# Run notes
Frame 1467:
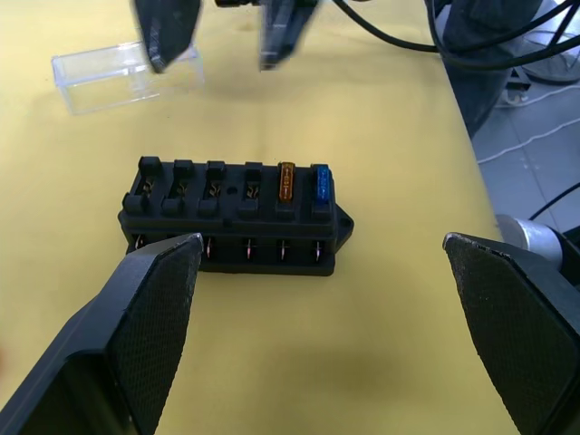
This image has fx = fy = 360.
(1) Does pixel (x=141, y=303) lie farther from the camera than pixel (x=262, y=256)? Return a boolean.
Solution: false
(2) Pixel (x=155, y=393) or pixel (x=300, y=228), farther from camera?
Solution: pixel (x=300, y=228)
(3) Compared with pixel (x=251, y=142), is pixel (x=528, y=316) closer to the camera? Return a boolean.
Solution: true
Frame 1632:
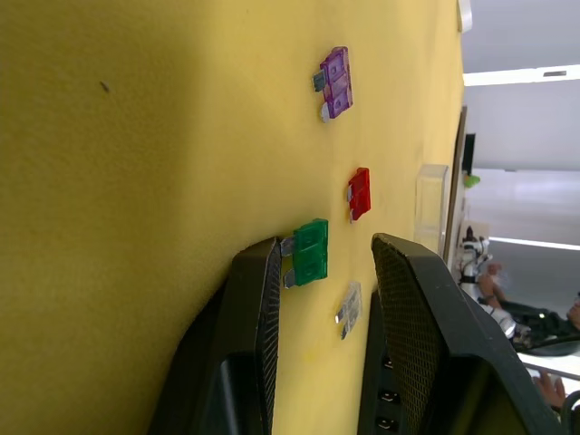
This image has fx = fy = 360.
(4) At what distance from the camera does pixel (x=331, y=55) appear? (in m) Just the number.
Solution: 0.113
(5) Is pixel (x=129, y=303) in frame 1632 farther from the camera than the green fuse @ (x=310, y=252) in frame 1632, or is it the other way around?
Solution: green fuse @ (x=310, y=252) in frame 1632
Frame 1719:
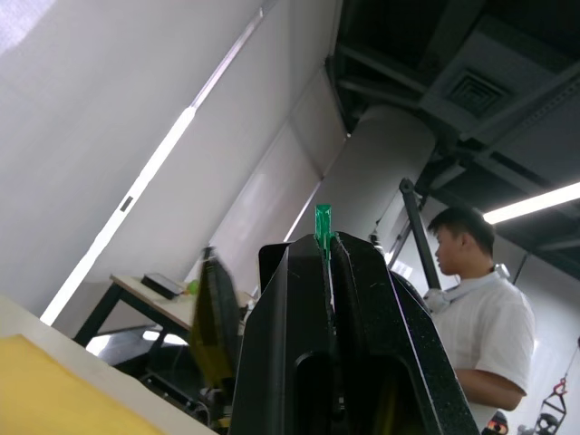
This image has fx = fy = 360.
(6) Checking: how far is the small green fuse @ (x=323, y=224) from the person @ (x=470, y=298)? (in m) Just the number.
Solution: 1.230
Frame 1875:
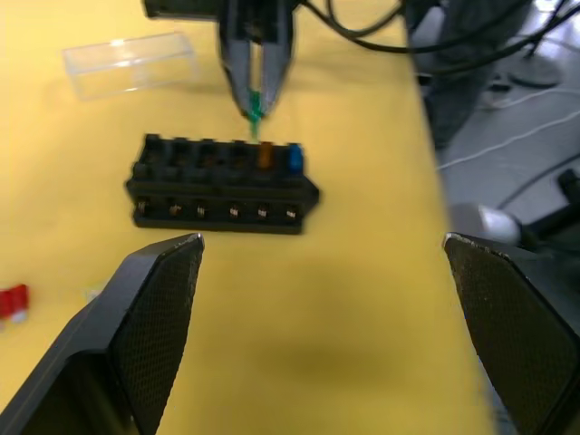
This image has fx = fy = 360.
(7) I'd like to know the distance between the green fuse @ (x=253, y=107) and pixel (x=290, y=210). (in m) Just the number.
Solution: 0.065
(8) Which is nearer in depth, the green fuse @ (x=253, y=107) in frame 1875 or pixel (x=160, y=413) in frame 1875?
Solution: pixel (x=160, y=413) in frame 1875
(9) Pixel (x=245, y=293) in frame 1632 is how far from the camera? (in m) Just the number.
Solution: 0.068
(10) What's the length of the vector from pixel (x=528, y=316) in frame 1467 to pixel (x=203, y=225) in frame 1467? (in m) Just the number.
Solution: 0.118
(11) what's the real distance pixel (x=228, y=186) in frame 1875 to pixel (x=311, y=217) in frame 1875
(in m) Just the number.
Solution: 0.056
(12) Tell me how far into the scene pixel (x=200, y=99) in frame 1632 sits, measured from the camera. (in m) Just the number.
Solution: 0.072
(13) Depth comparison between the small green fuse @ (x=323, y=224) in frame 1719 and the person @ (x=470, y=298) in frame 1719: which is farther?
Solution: person
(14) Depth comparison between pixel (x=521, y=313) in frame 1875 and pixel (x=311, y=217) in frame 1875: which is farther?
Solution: pixel (x=311, y=217) in frame 1875
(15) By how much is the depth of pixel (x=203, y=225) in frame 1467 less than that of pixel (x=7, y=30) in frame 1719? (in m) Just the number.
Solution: 0.674
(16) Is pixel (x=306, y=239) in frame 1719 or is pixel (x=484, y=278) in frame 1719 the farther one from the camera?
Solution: pixel (x=484, y=278) in frame 1719
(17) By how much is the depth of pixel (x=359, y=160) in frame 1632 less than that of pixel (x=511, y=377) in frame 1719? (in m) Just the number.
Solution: 0.791
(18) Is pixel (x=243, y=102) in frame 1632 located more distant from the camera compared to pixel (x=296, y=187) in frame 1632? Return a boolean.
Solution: false
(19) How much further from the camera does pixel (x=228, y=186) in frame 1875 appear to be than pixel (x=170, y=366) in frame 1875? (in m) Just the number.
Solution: 0.116
